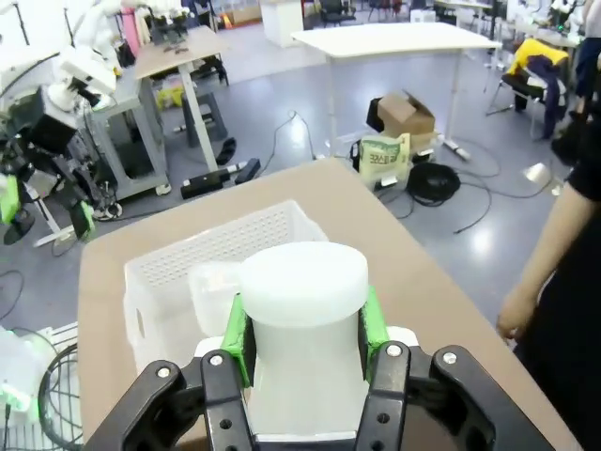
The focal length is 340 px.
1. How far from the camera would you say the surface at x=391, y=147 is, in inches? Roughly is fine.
70 in
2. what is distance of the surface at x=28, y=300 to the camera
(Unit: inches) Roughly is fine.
63 in
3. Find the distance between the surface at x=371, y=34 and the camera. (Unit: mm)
1659 mm
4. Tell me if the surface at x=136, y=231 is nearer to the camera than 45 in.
Yep
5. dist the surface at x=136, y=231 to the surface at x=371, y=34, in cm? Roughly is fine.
168 cm
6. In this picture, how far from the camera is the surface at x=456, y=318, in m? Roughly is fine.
0.43 m
